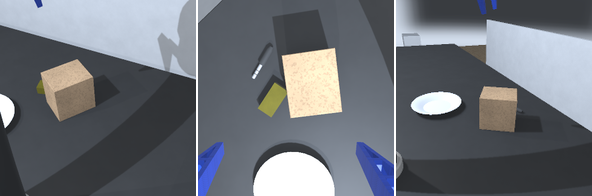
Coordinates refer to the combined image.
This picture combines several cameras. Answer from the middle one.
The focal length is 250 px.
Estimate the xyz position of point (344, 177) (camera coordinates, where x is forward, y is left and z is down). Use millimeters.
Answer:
(477, -93, 154)

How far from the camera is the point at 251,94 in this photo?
0.469 m

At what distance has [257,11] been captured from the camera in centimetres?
45.2

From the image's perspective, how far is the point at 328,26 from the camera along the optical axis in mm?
448

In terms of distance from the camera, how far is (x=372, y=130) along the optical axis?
0.464 metres

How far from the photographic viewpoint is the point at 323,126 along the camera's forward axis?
18.45 inches

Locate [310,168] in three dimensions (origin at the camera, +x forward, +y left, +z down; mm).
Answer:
(469, -28, 133)

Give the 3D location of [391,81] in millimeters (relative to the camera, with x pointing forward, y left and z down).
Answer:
(453, -172, -29)

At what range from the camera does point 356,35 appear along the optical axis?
447 mm

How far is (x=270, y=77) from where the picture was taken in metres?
0.464

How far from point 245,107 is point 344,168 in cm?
22.3

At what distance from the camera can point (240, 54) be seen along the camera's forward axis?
46.2 cm

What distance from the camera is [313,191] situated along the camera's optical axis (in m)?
0.479
